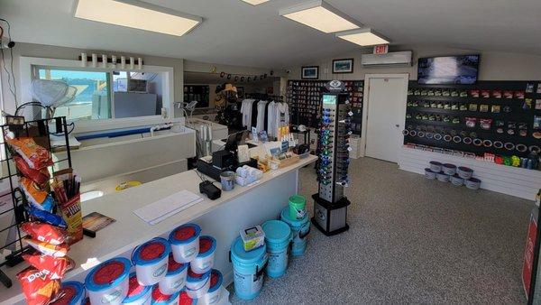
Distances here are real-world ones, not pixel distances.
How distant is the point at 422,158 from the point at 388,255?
10.7 ft

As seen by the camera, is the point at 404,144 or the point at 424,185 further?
the point at 404,144

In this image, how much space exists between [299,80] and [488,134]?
13.8 feet

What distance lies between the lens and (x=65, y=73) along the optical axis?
370cm

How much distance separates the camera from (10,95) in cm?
297

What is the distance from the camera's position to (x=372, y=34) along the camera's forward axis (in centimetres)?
388

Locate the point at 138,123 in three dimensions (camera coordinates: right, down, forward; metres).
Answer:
(-2.06, -0.46, 4.32)

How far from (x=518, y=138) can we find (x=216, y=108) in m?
5.85

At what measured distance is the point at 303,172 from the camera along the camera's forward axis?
17.5 ft

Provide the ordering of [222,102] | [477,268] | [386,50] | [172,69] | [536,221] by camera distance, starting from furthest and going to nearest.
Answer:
[222,102] > [386,50] > [172,69] > [477,268] > [536,221]

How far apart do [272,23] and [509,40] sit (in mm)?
2965

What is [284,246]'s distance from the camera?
2424mm

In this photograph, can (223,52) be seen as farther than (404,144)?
No

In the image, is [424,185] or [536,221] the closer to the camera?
[536,221]

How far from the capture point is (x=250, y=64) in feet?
19.4

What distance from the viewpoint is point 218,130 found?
16.1 ft

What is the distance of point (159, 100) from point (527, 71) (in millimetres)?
6014

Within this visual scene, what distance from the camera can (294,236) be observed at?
2.74m

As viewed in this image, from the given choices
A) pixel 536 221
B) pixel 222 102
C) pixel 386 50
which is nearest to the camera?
pixel 536 221

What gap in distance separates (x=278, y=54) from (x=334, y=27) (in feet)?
6.51

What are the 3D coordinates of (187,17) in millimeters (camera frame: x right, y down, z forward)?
(-823, -1330, 2727)

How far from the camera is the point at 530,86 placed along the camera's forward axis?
4316 mm

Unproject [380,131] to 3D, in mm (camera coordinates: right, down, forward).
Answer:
(2498, -483, 6301)
